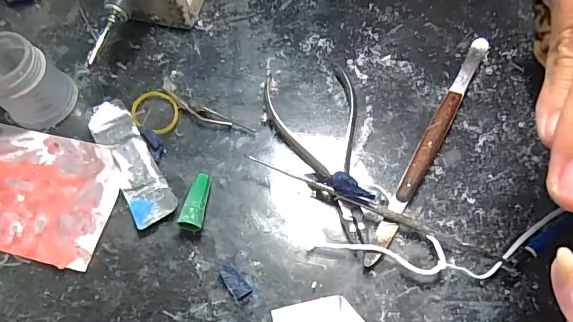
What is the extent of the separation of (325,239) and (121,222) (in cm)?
12.2

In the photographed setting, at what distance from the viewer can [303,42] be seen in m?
0.302

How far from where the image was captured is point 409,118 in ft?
0.905

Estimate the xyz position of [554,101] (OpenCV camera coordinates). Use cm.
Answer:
(7.7, -1.7, 12.0)

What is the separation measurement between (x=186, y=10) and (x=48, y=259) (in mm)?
185

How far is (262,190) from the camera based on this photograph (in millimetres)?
261

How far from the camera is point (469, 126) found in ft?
0.884

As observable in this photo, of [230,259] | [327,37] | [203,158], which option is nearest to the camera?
[230,259]

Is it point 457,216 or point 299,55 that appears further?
point 299,55

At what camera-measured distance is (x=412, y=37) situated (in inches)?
11.83

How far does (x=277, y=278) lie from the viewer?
0.794 ft

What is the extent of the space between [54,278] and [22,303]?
0.81 inches

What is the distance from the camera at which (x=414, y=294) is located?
0.234m

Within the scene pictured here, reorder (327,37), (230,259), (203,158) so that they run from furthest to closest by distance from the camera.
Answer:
(327,37)
(203,158)
(230,259)

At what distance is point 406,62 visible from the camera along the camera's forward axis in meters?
0.290

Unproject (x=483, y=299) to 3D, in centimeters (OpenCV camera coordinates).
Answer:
(10.7, 7.4, 23.3)

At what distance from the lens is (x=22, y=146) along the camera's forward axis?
278 millimetres

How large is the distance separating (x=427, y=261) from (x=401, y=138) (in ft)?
0.252

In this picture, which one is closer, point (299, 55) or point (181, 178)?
point (181, 178)

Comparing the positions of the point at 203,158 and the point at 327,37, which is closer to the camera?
the point at 203,158

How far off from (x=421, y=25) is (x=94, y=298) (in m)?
0.278

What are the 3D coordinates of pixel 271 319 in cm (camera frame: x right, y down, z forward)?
(-0.8, 8.5, 23.3)

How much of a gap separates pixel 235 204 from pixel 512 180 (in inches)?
6.62
